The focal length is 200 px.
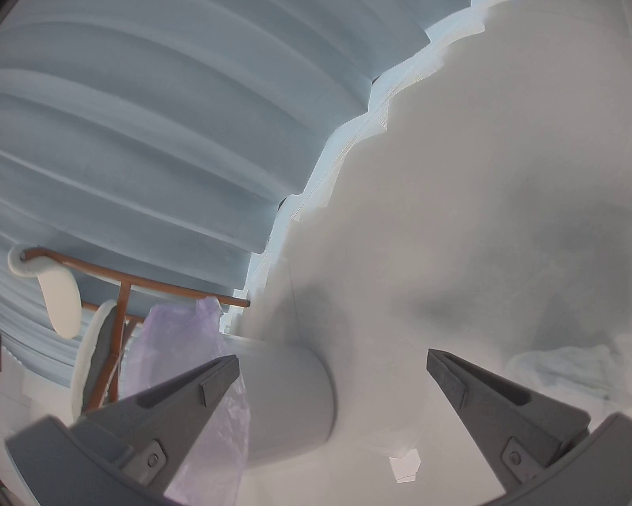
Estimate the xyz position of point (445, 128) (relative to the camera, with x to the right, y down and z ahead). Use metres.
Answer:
(0.192, -0.191, 0.245)

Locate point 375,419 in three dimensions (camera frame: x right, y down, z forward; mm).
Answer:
(67, 197, 193)

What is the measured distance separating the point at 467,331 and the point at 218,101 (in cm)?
55.5

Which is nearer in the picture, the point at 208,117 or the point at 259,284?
the point at 208,117

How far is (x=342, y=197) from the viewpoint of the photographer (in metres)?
0.415

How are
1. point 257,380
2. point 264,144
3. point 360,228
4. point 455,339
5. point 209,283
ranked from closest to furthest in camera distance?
point 455,339 → point 257,380 → point 360,228 → point 264,144 → point 209,283

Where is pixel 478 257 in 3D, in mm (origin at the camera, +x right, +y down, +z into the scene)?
(161, 3, 167)

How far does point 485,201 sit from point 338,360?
0.921ft

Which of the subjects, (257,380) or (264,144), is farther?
(264,144)

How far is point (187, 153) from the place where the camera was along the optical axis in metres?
0.381

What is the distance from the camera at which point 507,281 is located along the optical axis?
5.41 inches

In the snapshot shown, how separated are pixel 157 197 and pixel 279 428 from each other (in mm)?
548

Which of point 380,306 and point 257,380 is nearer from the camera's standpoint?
point 257,380

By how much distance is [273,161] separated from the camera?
45.0cm

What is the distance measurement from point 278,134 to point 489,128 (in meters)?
0.406

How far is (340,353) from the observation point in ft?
0.908

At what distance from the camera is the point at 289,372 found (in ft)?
0.792

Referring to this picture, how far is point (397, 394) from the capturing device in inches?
7.34

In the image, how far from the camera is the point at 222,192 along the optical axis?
504 mm

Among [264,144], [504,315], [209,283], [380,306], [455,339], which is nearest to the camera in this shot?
[504,315]

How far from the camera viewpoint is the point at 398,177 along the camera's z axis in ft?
0.982

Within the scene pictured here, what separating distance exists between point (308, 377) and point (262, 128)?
0.480m

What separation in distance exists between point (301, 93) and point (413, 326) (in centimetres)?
45.7
